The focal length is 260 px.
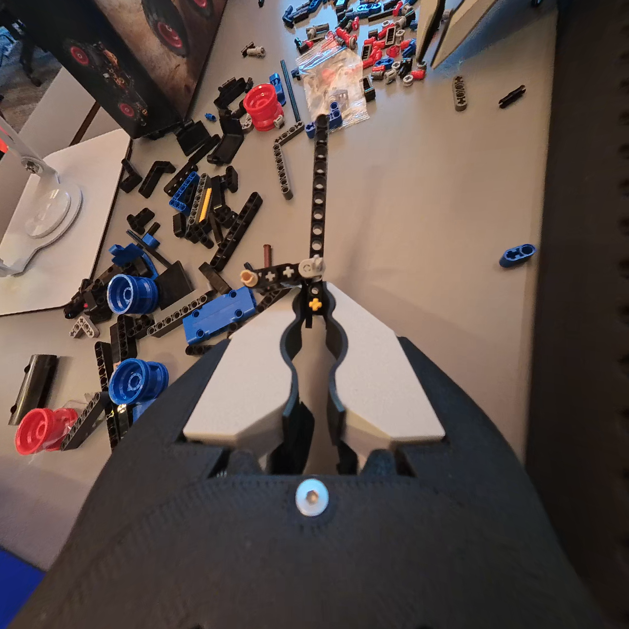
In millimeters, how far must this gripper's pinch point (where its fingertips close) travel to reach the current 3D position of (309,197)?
93

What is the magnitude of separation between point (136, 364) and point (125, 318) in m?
0.05

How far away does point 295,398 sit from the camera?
7.5cm

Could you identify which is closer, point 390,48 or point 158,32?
point 390,48

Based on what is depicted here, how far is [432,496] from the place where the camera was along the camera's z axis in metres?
0.05

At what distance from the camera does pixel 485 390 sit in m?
0.13

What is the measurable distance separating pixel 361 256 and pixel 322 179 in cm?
5.9

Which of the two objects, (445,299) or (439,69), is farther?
(439,69)

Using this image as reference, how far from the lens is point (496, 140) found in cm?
17.5

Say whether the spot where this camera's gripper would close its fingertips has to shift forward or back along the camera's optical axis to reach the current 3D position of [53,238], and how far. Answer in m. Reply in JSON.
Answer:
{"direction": "forward", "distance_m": 0.124}

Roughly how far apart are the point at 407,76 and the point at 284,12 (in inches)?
8.01

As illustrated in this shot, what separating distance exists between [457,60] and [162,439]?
0.999ft

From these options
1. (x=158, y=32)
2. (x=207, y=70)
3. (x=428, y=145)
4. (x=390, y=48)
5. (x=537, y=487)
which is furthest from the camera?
(x=207, y=70)

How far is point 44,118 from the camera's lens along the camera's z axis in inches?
15.83

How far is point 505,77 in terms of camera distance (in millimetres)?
187

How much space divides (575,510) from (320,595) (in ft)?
0.40

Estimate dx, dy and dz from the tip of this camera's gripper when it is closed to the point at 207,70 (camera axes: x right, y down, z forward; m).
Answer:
(-0.124, -0.267, 0.154)

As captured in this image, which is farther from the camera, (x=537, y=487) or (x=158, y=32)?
(x=158, y=32)

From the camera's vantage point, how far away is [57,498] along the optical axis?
188mm

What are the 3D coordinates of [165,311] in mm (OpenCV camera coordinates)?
(-115, -2, 203)

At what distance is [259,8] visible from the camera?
31.5 cm

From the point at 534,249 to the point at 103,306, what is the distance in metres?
0.30

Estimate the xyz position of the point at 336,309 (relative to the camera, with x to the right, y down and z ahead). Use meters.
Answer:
(0.009, -0.002, 0.110)

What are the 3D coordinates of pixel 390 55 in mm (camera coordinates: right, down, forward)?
(64, -221, 225)

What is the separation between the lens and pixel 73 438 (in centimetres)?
18.8

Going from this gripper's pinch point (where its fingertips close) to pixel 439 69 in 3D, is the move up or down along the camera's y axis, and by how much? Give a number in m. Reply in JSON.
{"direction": "up", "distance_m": 0.177}

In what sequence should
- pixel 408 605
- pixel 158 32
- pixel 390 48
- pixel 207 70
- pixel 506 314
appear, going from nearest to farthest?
1. pixel 408 605
2. pixel 506 314
3. pixel 390 48
4. pixel 158 32
5. pixel 207 70
